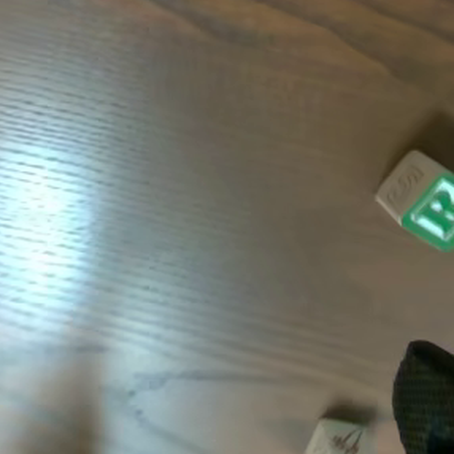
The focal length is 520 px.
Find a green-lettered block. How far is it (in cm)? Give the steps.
Position in the image: (432, 203)
Edge pixels: (411, 230), (451, 173)
Span in pixels = √((451 - 411)² + (230 - 173)²) = 70 px
Physical span ≈ 3.0 cm
Distance from the camera = focal length · physical span / span in pixels = 520 · 3.0 / 70 = 22.3 cm
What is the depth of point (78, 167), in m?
0.256
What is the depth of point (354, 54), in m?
0.232
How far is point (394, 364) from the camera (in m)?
0.297
